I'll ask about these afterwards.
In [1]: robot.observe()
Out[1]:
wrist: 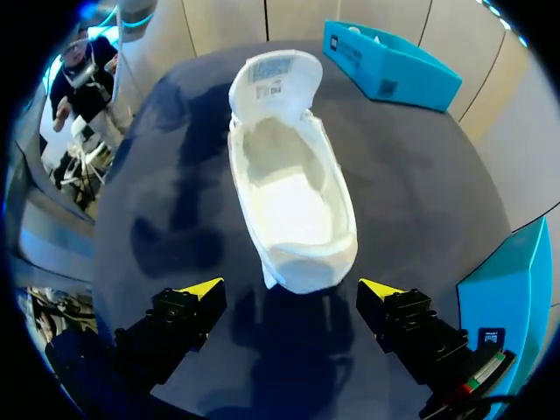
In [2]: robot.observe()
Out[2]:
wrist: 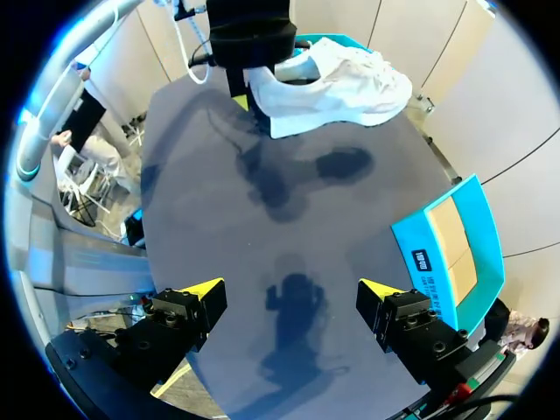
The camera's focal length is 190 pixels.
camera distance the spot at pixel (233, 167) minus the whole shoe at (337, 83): 28 centimetres.
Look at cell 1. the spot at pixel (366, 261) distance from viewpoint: 21 centimetres.
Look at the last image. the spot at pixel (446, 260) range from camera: 39 centimetres.
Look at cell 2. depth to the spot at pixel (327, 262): 40 centimetres.
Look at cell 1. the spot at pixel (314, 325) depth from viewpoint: 18 centimetres.
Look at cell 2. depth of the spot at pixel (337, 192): 45 centimetres.
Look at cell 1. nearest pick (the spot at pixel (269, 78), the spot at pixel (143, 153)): The spot at pixel (269, 78).
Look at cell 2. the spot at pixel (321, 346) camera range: 35 centimetres.
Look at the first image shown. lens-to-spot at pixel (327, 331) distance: 18 centimetres.
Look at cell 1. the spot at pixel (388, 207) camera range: 23 centimetres.
